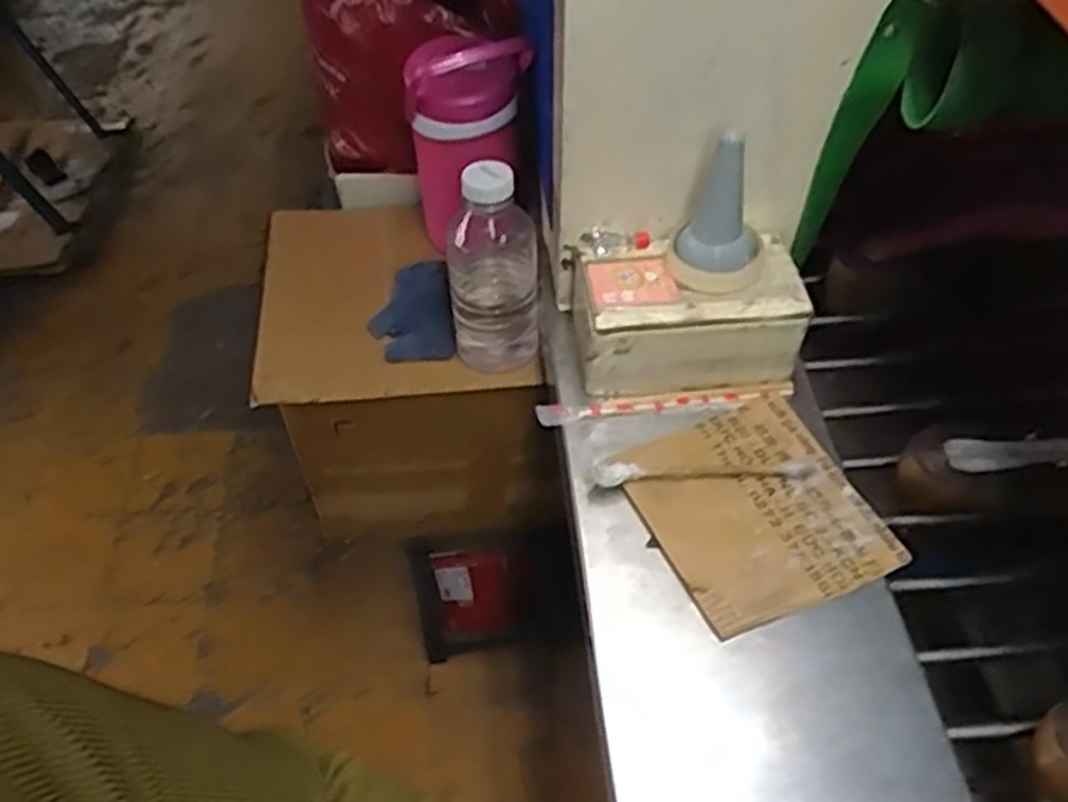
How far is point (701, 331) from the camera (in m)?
0.76
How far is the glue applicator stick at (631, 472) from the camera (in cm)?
73.2
